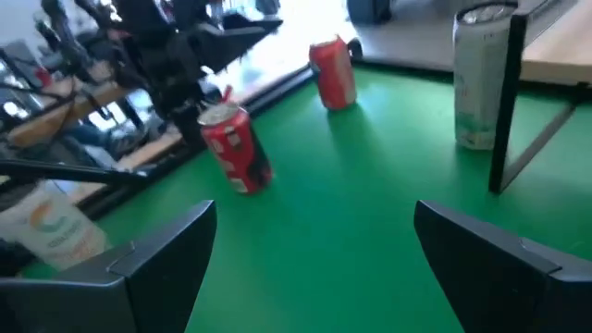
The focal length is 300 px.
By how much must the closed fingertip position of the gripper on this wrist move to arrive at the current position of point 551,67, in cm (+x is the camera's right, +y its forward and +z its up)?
(17.2, 10.2, 8.9)

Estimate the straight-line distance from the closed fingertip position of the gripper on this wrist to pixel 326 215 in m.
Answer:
0.263

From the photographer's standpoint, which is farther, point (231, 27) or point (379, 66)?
point (379, 66)

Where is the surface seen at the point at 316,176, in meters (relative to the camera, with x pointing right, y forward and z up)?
(0.031, 0.432, -0.013)

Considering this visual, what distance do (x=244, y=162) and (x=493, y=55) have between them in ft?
1.001

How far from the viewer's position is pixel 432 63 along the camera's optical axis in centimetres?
56.5

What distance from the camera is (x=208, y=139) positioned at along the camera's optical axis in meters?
0.391

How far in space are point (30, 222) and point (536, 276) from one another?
46.0 cm

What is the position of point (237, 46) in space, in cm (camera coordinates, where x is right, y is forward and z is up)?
(-7.2, 37.4, 15.0)

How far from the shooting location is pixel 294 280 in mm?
311

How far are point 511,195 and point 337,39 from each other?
1.106ft

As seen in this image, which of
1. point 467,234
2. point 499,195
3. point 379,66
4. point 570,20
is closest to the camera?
point 467,234

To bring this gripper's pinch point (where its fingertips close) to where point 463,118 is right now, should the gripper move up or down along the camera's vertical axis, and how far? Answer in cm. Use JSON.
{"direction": "up", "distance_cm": 7.4}

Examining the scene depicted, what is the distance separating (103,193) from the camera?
54.2 cm

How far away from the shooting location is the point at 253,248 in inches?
14.25

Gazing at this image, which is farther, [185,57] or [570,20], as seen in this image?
[185,57]

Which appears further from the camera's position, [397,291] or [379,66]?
[379,66]

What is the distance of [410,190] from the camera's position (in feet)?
1.176

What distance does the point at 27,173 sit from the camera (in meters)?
0.427

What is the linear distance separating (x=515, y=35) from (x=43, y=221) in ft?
1.660

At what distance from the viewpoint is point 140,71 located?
1.532 ft

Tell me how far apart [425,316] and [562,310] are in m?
0.222

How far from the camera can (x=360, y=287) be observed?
284mm

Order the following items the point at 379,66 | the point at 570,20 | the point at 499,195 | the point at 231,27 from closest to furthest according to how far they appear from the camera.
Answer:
the point at 570,20, the point at 499,195, the point at 231,27, the point at 379,66

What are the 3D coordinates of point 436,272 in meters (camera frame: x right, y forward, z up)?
(0.045, 0.095, -0.034)

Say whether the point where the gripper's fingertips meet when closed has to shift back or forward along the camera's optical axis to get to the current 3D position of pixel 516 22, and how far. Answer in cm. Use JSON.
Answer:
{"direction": "forward", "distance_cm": 10.3}

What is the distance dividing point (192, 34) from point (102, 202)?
35.9cm
